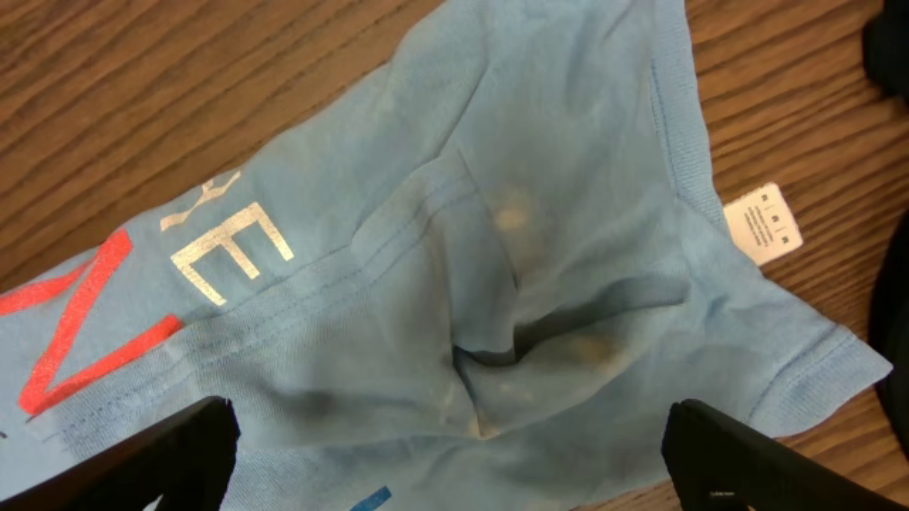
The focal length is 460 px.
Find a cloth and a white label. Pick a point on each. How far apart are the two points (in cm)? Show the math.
Cloth: pixel (452, 290), depth ~ 15.6 cm
White label: pixel (759, 215), depth ~ 17.0 cm
Difference across the image ~ 11.7 cm
Depth difference = 17.0 - 15.6 = 1.4 cm
Straight-line distance = sqrt(difference across the image**2 + depth difference**2) = sqrt(11.7**2 + 1.4**2) = 11.8 cm
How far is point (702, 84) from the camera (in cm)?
16.5
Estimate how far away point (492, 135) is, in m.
0.153
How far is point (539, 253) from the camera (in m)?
0.161
